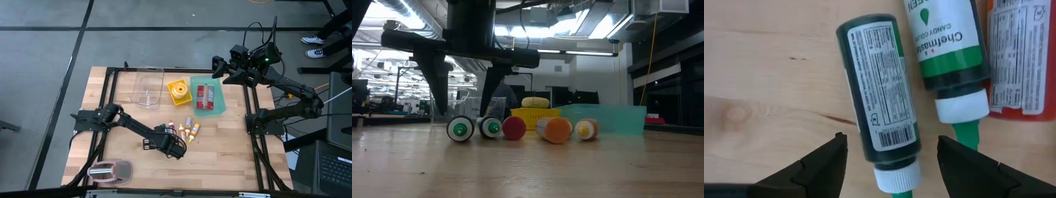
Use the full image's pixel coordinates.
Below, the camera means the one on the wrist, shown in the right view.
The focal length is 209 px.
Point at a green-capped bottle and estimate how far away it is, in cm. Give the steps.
Position in the image: (880, 99)
Edges: (857, 125), (914, 111)
Size in the image = √((914 - 857)² + (125 - 111)²) = 59 px
Actual size ≈ 3.3 cm
Distance = focal length × actual size / size in the image = 209 × 3.3 / 59 = 11.7 cm
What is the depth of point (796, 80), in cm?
15.3
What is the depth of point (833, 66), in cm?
14.9
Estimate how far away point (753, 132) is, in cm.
16.1
